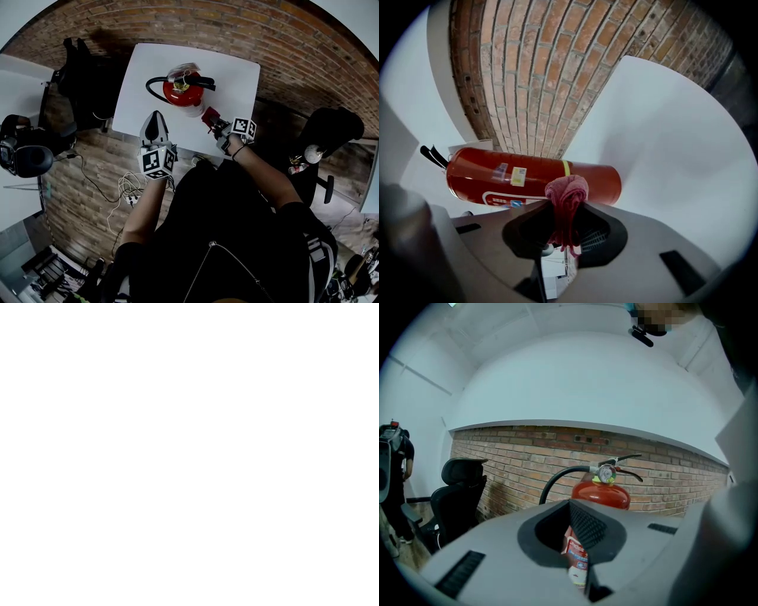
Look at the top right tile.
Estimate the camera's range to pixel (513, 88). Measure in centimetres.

I'd say 30.7 centimetres.

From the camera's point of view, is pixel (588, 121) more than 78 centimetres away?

No

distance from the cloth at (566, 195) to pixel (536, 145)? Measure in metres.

It comes to 0.629 metres.

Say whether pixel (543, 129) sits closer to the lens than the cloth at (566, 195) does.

No

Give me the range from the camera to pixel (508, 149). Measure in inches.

I'd estimate 27.4 inches.

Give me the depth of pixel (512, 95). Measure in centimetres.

Approximately 33.4 centimetres.

